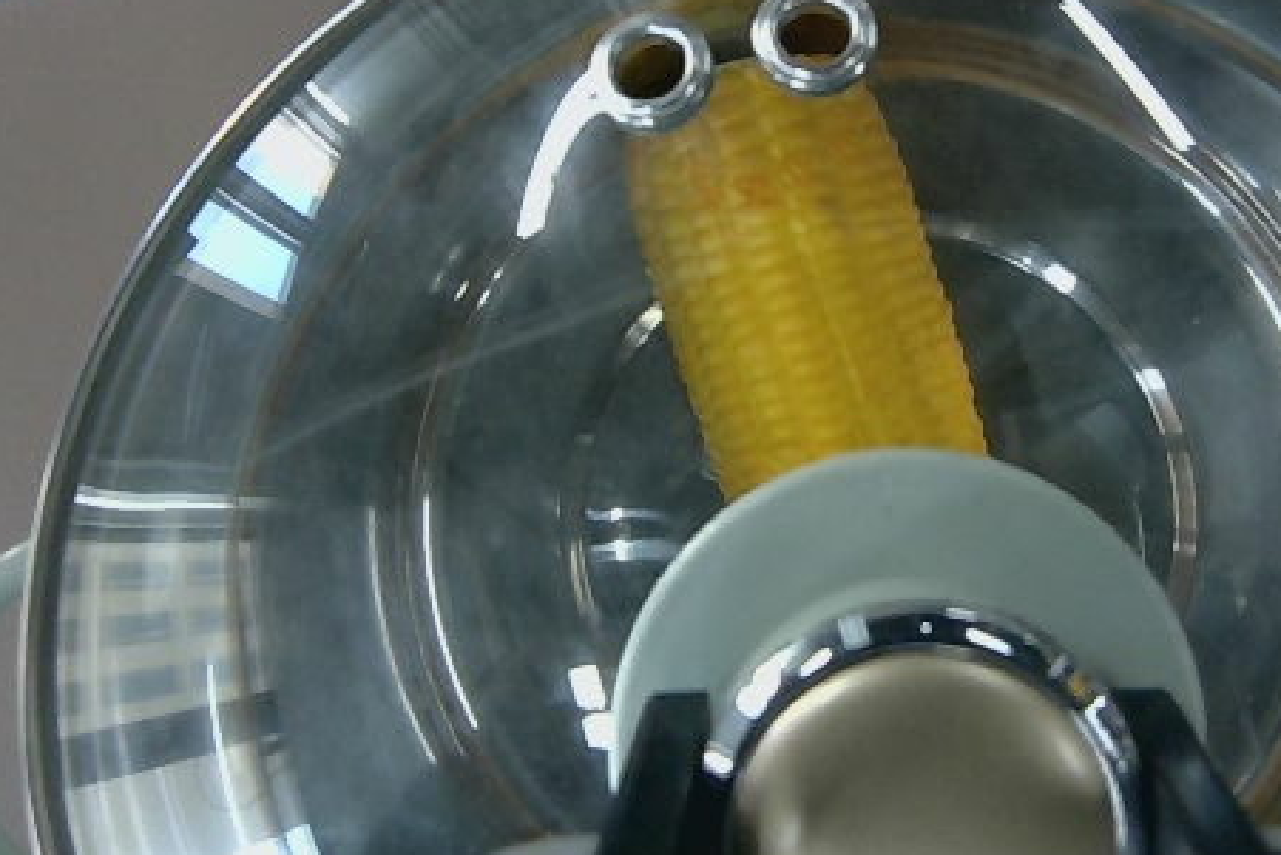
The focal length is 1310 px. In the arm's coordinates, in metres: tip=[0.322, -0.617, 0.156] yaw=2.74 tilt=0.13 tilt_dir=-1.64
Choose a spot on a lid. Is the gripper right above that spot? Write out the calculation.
Lid: at (1276, 279)
Spot straight below the gripper: (907, 763)
Offset right in the image ≈ 0.070 m
Offset up in the image ≈ 0.060 m
Image right, in the arm's axes = (cos(yaw), sin(yaw)) = (cos(2.74), sin(2.74)) = (-0.920, 0.391)
Image up, in the arm's axes = (-sin(yaw), cos(yaw)) = (-0.391, -0.920)
Move = offset right × image right + offset up × image up = 0.070 × (-0.920, 0.391) + 0.060 × (-0.391, -0.920) = (-0.088, -0.028) m
Goal = tip + move = (0.322, -0.617) + (-0.088, -0.028) = (0.234, -0.645) m
Length of the move = √((-0.088)² + (-0.028)²) = 0.092 m
Lined up (within 0.02 m)? 0.092 ≥ 0.02, so no
